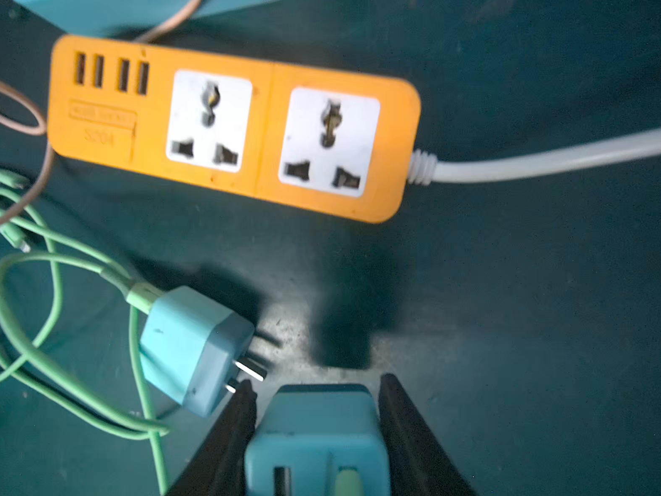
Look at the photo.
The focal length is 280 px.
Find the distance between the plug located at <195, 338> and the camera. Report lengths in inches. approx. 5.1 in
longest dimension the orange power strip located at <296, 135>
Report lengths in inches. approx. 6.4 in
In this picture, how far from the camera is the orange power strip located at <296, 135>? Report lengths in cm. approx. 11.3 cm
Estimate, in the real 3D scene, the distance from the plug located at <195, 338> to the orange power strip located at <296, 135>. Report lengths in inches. approx. 3.7 in
